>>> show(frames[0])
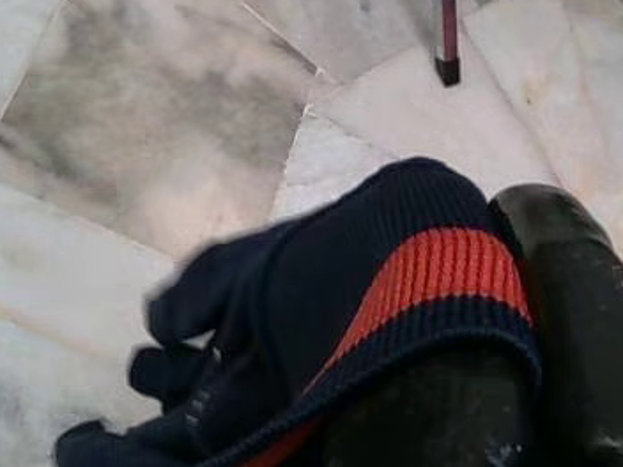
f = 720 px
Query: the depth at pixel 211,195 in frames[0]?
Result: 777 millimeters
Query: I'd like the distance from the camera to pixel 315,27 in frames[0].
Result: 875 millimeters
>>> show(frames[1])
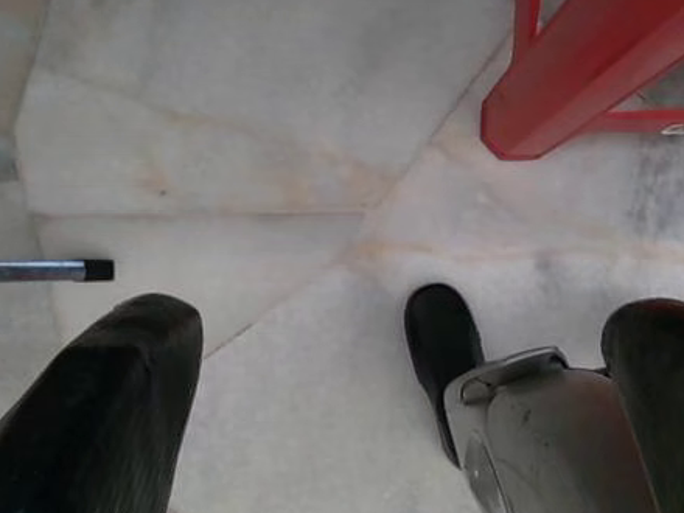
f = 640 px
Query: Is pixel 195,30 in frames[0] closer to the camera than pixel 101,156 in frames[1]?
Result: nope
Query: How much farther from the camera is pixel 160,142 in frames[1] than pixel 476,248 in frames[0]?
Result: 588 millimeters
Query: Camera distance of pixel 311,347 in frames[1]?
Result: 644 millimeters
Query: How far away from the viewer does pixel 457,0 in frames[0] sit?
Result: 907 millimeters
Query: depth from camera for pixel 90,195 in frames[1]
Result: 656 millimeters
